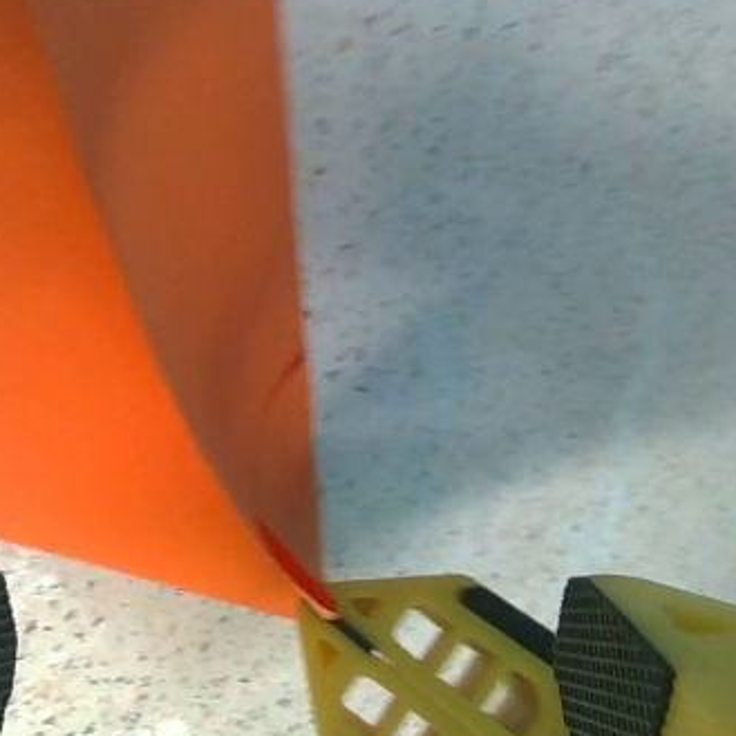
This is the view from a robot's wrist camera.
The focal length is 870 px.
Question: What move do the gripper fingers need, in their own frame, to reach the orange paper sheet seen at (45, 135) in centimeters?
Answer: left 4.5 cm, up 2.5 cm, forward 8.9 cm

